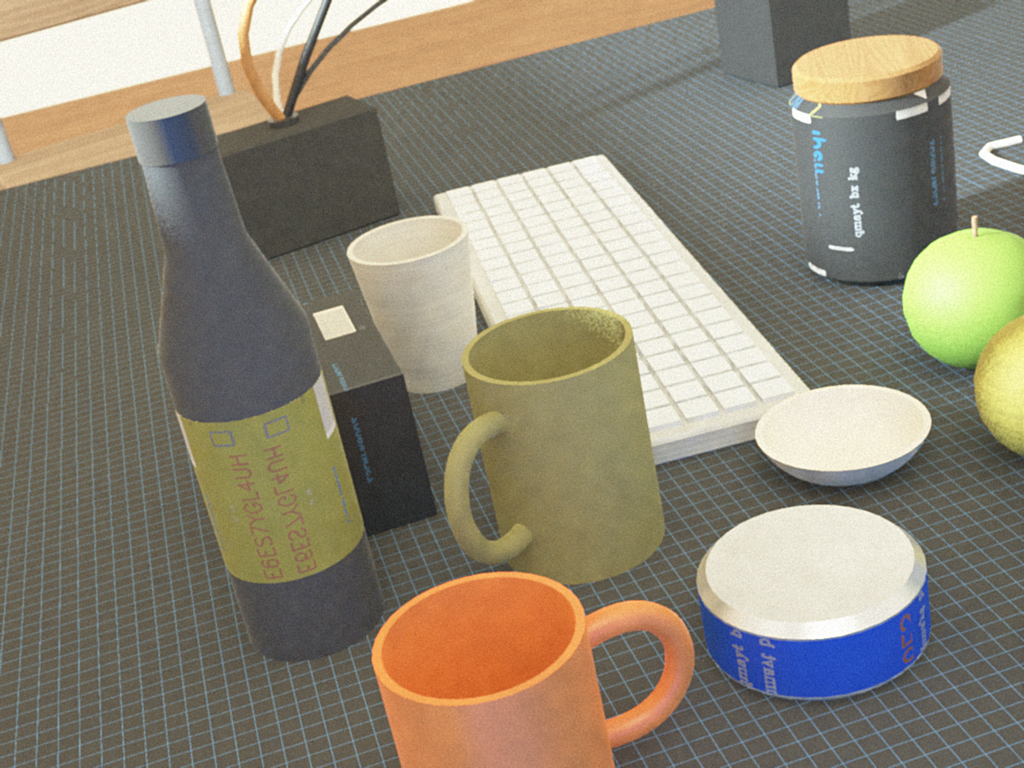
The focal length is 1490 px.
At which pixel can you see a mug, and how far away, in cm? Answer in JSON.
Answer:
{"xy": [503, 653], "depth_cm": 52.8}

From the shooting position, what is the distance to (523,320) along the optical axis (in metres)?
0.656

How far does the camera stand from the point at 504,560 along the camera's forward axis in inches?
24.50

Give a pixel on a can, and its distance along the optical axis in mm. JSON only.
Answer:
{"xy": [815, 602], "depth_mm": 536}

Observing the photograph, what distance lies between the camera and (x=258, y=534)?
0.595m

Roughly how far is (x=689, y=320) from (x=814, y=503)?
17.8 cm

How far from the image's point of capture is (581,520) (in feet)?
2.040

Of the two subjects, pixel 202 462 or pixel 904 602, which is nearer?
pixel 904 602

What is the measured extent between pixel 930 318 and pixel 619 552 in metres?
0.202

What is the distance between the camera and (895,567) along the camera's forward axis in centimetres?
54.5

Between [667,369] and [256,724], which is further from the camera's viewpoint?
[667,369]

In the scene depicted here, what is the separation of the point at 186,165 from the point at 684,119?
699 mm

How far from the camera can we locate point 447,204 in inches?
41.86

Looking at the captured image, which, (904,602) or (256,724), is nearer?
(904,602)

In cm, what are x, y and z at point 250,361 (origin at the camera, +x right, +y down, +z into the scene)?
(-9.9, -0.9, 56.4)

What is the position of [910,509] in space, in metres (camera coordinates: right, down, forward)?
(0.170, 0.054, 0.639)

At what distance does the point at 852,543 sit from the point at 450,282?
1.005 ft

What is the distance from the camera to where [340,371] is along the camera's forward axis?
2.256 feet

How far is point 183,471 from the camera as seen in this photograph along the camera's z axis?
2.621ft
